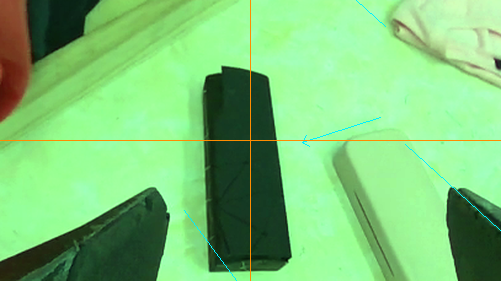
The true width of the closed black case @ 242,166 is 0.056 m.
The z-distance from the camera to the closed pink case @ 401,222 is 0.386 m.
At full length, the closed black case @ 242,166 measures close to 0.162 m.
